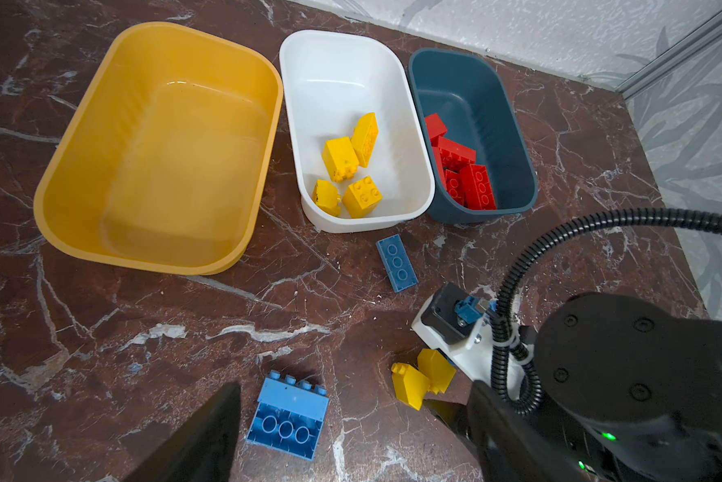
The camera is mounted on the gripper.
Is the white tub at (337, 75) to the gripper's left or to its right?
Looks like left.
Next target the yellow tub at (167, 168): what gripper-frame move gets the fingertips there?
Looks like 8.1 in to the left, 0.7 in up and 9.9 in forward.
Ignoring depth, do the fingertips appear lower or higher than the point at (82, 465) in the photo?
In the photo, the fingertips appear higher than the point at (82, 465).
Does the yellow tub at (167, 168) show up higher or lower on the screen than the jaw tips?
In the photo, the yellow tub at (167, 168) appears higher than the jaw tips.
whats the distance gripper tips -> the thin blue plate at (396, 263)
The thin blue plate at (396, 263) is 10.3 in away.
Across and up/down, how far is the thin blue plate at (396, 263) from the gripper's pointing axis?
To center the thin blue plate at (396, 263) on the tool axis, the gripper moves 2.3 in to the right and 3.6 in down.
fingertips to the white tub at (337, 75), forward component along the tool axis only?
Around 15.6 in to go.
